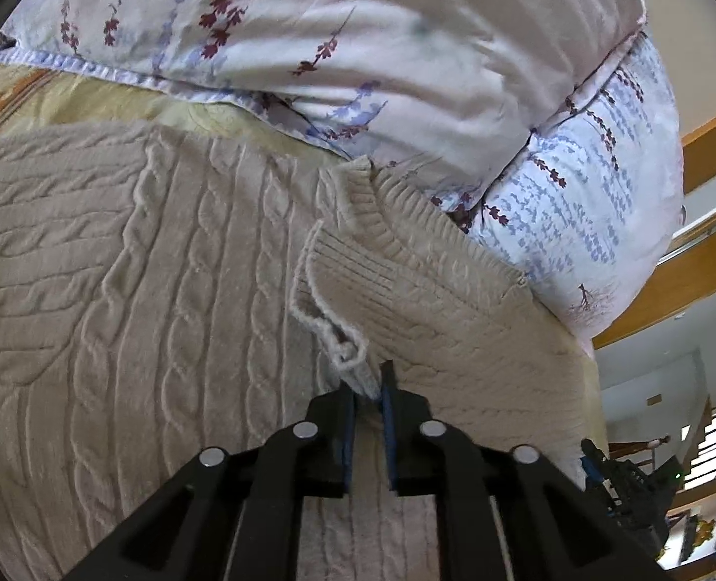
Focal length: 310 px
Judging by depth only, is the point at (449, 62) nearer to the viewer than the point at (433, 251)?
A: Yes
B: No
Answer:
A
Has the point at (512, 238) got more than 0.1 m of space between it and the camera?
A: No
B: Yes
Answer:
B
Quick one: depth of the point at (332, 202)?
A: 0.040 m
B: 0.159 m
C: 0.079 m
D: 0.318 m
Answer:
B
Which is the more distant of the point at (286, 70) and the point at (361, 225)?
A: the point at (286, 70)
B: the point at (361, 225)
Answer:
B
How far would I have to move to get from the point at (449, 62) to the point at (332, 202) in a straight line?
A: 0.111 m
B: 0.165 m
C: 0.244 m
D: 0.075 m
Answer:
A
